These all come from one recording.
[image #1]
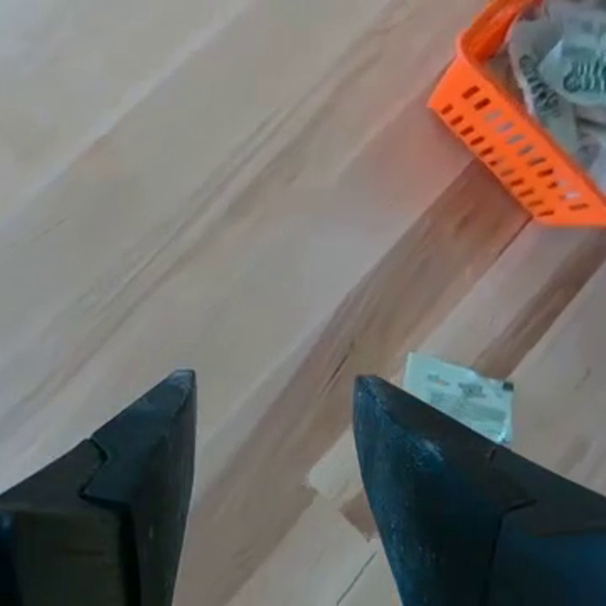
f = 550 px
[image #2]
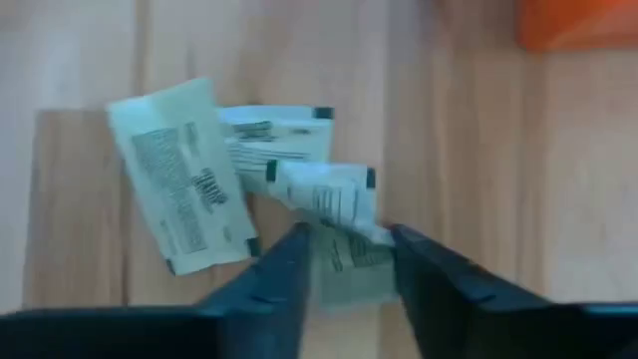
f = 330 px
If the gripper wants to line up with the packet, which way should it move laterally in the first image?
Right

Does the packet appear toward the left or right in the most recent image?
Left

